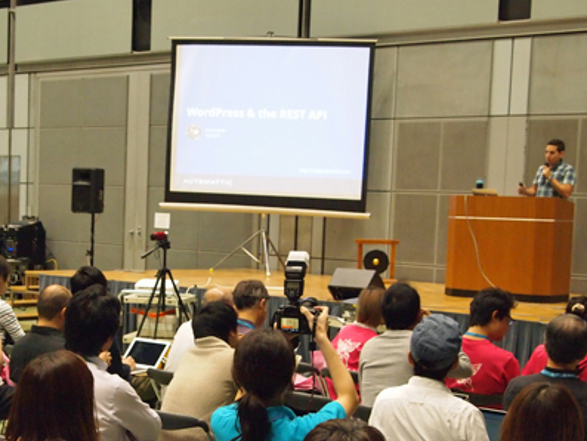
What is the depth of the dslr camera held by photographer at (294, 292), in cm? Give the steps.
Edge pixels: (306, 251), (287, 334)
Real size ≈ 36.3 cm
Size in the image = √((306 - 287)² + (334 - 251)²) = 85 px
Focal length ≈ 890 px
Depth = focal length × real size / size in the image = 890 × 36.3 / 85 = 380.1 cm
